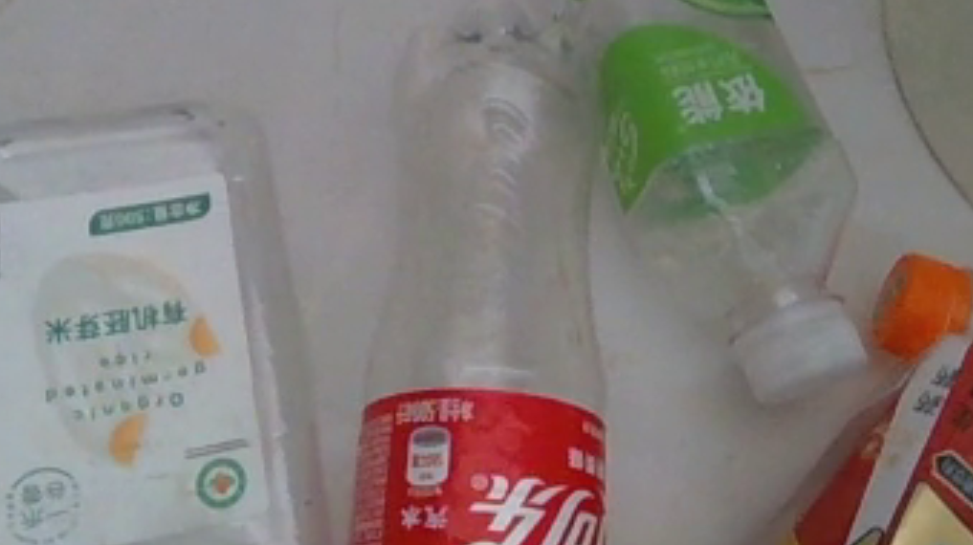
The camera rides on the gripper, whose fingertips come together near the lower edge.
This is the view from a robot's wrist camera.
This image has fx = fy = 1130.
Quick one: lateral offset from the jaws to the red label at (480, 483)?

right by 2 mm

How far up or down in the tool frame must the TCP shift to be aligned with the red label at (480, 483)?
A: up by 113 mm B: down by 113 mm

B

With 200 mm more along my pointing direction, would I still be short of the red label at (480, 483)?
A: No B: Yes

A

